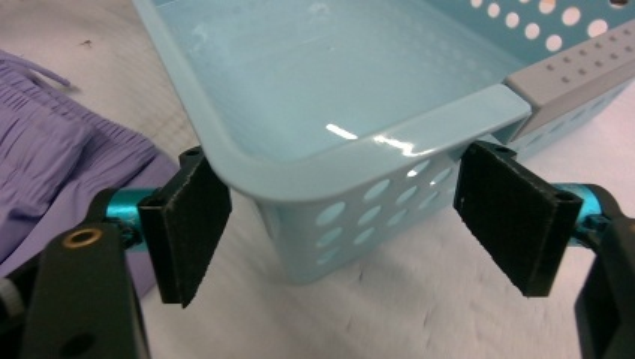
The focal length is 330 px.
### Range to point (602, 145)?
From the viewpoint of this photo, point (602, 145) is 169 mm away.

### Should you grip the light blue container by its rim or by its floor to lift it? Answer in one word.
Rim

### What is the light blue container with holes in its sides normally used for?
Holding or carrying laundry

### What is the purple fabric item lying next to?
It is lying next to the light blue plastic basket.

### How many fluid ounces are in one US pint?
16 fluid ounces

